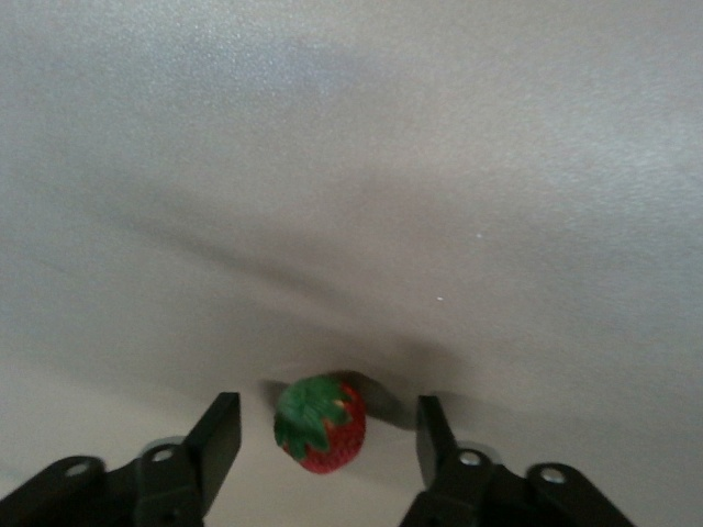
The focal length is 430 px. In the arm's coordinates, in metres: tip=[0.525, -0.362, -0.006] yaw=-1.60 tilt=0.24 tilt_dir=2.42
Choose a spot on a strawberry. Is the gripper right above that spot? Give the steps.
Strawberry: at (321, 412)
Where the gripper would land: (328, 429)
Gap right in the image ≈ 0.001 m
Gap up in the image ≈ 0.018 m
Image right, in the arm's axes = (cos(yaw), sin(yaw)) = (cos(-1.60), sin(-1.60)) = (-0.029, -1.000)
Image up, in the arm's axes = (-sin(yaw), cos(yaw)) = (1.000, -0.029)
Move = gap right * image right + gap up * image up = 0.001 * (-0.029, -1.000) + 0.018 * (1.000, -0.029) = (0.018, -0.002) m
New position = tip + move = (0.525, -0.362) + (0.018, -0.002) = (0.543, -0.364) m
Length of the move = sqrt(0.018^2 + (-0.002)^2) = 0.018 m
Lined up (within 0.02 m)? 0.018 < 0.02, so yes
